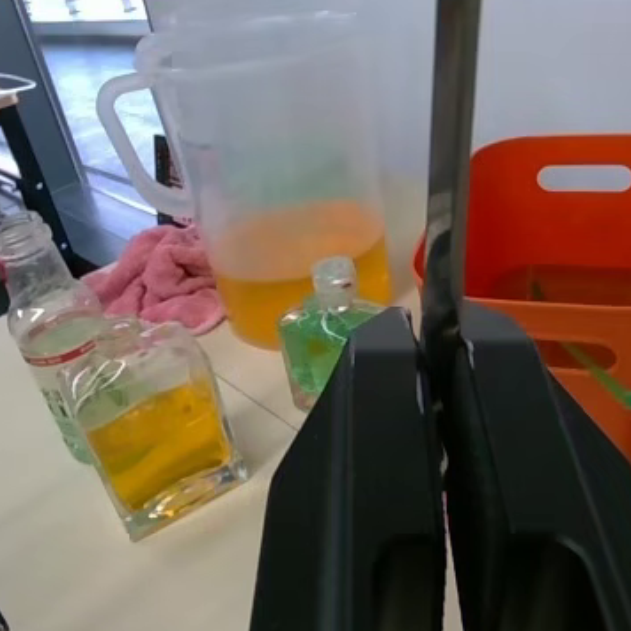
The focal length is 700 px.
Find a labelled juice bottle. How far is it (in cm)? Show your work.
Position in the image: (55, 318)
Edges: (21, 352), (101, 313)
Apparent size = √((101 − 21)² + (352 − 313)²) = 89 px
Actual size ≈ 6.0 cm
Depth = focal length × actual size / apparent size = 700 × 6.0 / 89 = 47.2 cm
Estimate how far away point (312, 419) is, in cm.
7.3
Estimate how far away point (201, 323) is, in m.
0.675
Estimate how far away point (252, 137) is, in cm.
55.5
